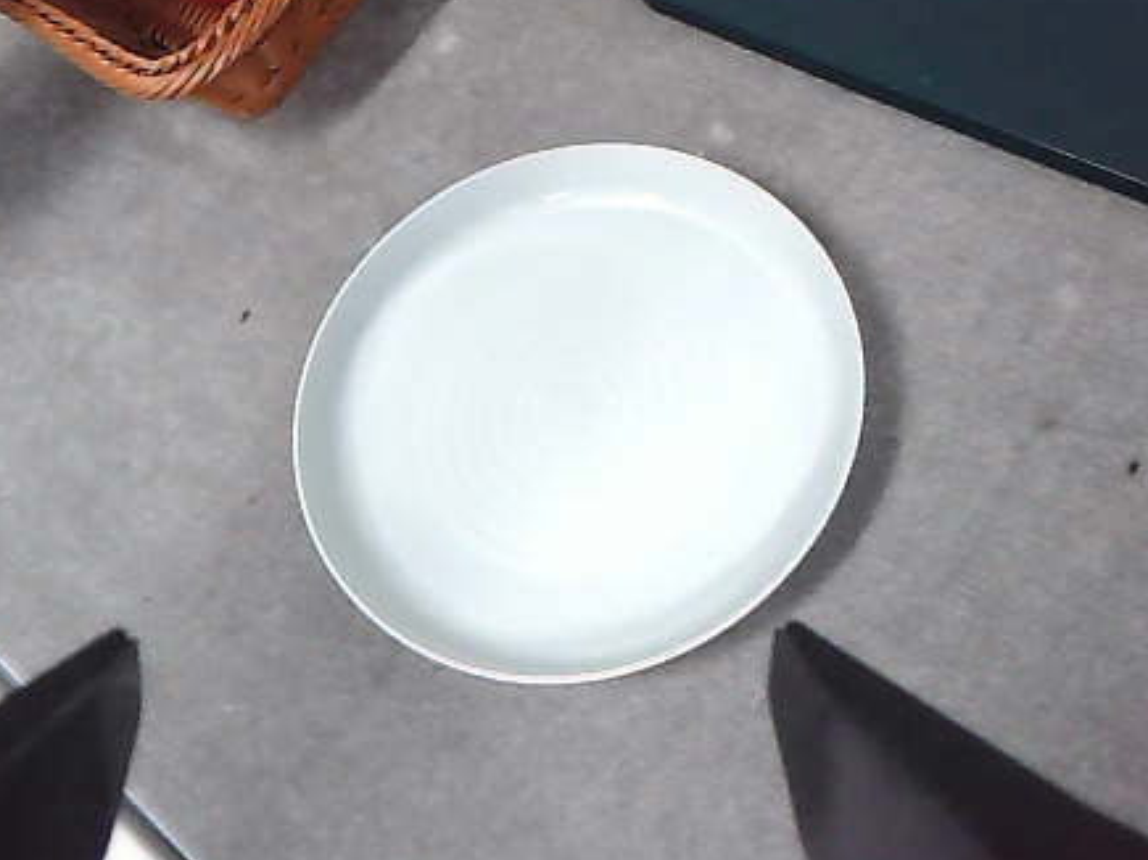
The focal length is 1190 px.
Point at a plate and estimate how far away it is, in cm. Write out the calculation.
Location: (576, 423)
Edge pixels: (296, 414), (861, 414)
Apparent size = 861 - 296 = 565 px
Physical size ≈ 18.4 cm
Depth = focal length · physical size / apparent size = 1190 · 18.4 / 565 = 38.8 cm
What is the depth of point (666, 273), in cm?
39.8
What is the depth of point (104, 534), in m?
0.439
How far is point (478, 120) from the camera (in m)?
0.459
